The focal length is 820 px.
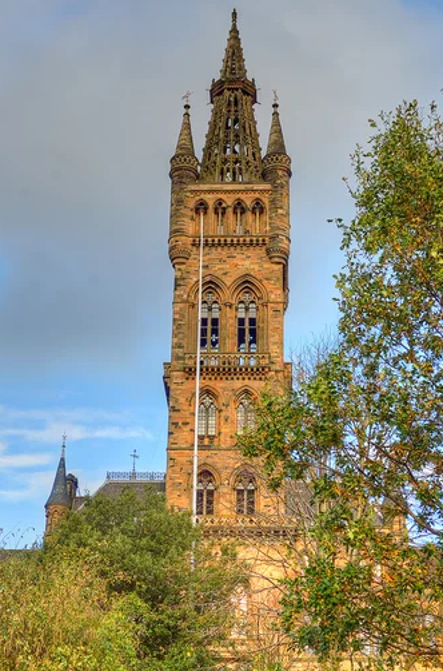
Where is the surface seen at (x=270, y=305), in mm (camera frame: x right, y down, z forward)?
(2979, -1835, 50128)

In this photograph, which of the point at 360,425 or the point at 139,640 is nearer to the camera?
the point at 360,425

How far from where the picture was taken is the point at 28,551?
31.6 meters

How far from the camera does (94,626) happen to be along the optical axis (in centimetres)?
2135

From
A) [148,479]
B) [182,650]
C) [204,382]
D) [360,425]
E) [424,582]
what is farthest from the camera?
[148,479]

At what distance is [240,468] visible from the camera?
4564 centimetres

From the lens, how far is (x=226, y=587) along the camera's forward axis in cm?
2760

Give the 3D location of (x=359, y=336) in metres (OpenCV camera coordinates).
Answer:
(2.23, 0.01, 13.20)

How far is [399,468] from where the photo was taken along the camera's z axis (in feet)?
39.1

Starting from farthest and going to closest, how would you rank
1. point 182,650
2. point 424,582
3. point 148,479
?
point 148,479 → point 182,650 → point 424,582

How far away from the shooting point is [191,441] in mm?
46648

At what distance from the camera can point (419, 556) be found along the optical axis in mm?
10638

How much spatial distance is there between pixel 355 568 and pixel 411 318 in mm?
3923

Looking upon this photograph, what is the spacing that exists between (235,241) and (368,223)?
3837 cm

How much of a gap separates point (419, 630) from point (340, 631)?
1024mm

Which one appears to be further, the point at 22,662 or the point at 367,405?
the point at 22,662

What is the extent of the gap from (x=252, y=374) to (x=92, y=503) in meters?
17.0

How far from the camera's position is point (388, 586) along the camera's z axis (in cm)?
1021

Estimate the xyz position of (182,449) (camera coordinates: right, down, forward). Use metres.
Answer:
(-2.23, 6.48, 46.39)

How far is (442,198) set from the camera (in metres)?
12.4

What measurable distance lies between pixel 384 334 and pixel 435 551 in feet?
12.0

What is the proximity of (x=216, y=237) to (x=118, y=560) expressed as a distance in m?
27.3
